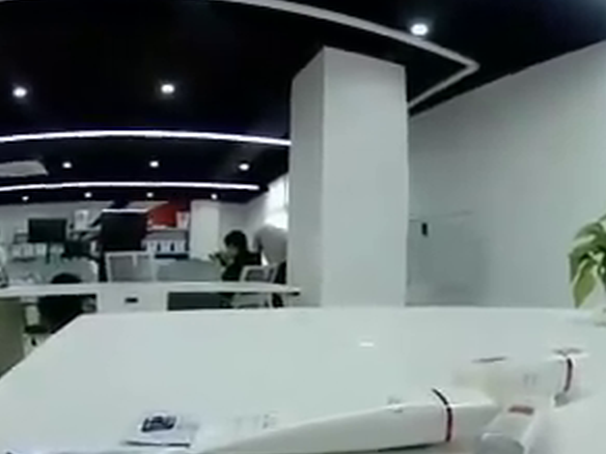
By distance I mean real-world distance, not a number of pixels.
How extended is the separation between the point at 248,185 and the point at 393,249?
9.132 feet

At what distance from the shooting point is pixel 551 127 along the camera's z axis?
272.0 centimetres

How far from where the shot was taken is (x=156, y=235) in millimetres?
4987

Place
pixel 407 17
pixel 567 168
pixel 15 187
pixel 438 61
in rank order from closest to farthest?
pixel 567 168 < pixel 407 17 < pixel 438 61 < pixel 15 187

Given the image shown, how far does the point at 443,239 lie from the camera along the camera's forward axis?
3.70 metres

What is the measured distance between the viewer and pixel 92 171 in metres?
5.11

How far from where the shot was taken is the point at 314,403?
0.33m

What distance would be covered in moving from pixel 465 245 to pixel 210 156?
3.35m

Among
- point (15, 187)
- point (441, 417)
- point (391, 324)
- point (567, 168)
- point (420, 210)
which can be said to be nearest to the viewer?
point (441, 417)

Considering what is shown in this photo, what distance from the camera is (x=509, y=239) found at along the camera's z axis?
2986mm

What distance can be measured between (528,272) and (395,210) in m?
1.05

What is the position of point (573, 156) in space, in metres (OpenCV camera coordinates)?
(1.779, -0.568, 2.515)

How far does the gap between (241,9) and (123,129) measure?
7.775 ft

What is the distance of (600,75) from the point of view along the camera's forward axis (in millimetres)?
2296

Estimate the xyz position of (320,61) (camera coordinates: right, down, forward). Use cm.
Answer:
(13.2, -127.1, 316.2)

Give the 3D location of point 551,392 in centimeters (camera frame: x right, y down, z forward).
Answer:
(21.6, 13.1, 31.4)

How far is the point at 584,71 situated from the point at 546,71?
1.160ft

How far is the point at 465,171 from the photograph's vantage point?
353.7cm

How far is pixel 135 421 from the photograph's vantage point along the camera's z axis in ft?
0.89

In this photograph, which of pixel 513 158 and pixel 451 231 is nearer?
pixel 513 158

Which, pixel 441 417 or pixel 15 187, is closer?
pixel 441 417

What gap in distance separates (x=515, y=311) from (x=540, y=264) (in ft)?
5.75

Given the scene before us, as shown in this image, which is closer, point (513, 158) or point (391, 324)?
point (391, 324)
